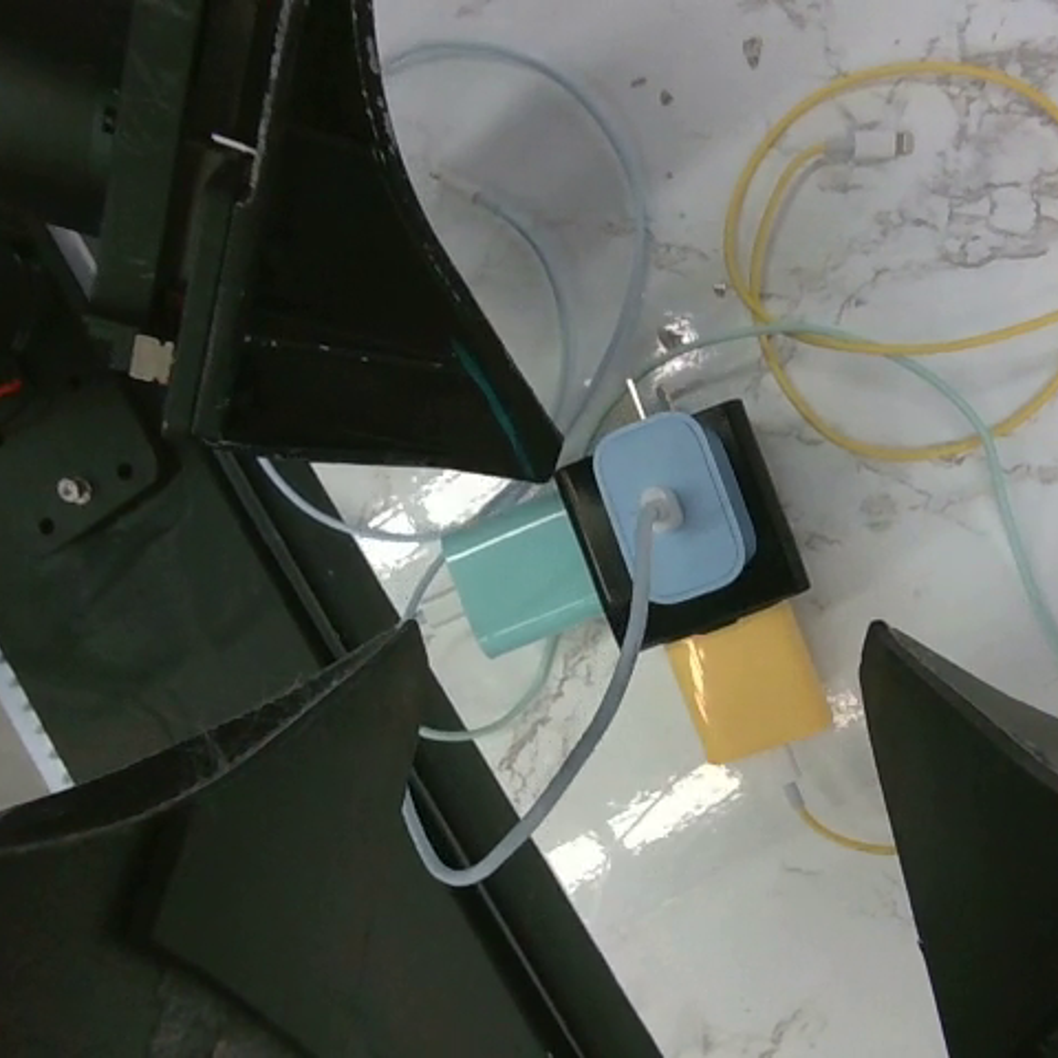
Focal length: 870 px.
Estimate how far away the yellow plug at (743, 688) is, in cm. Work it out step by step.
Actual size ≈ 4.0 cm
Edges: (690, 709), (812, 663)
Size in the image = √((812 − 690)² + (709 − 663)²) = 130 px
Depth = focal length × actual size / size in the image = 870 × 4.0 / 130 = 26.8 cm
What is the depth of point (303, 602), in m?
0.33
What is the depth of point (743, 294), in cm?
29.2
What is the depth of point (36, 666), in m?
0.34
